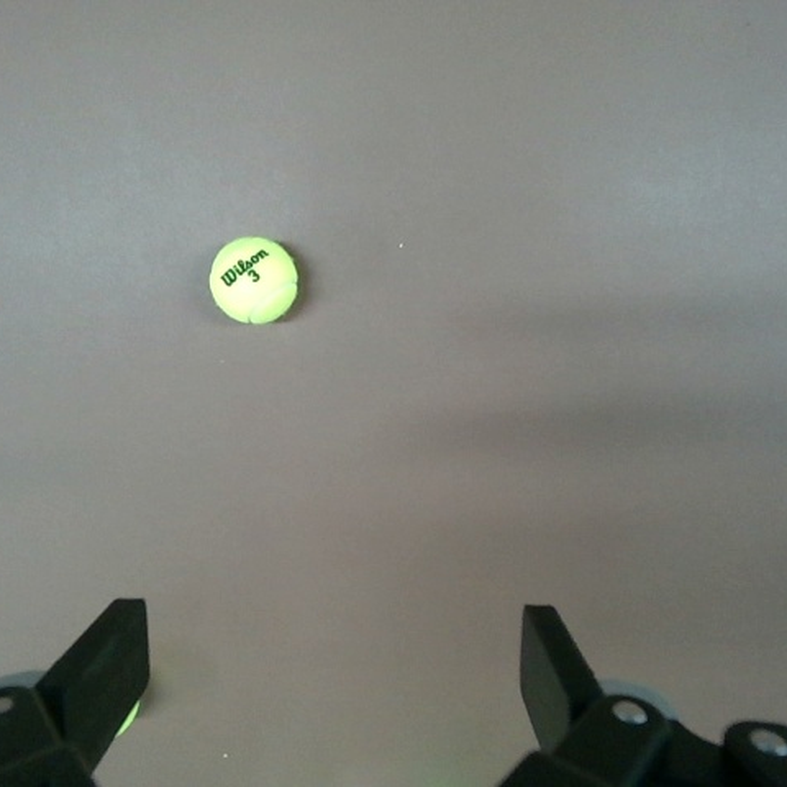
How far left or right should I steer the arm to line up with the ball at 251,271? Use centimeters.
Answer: 8.4 cm left
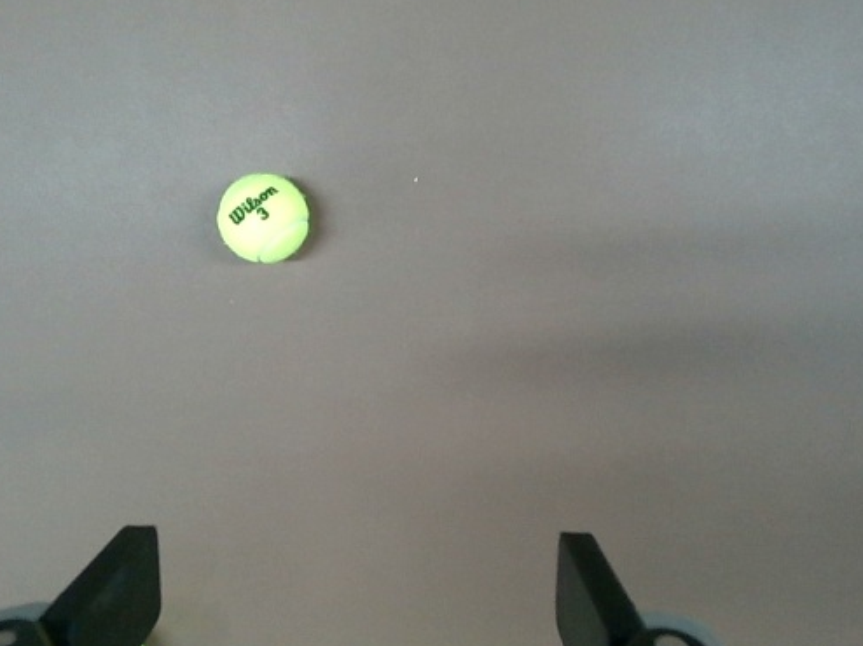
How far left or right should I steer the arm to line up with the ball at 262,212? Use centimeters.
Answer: 9.2 cm left
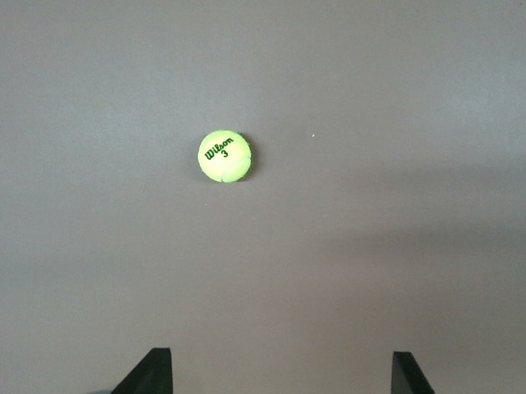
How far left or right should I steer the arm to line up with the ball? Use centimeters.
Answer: 9.3 cm left
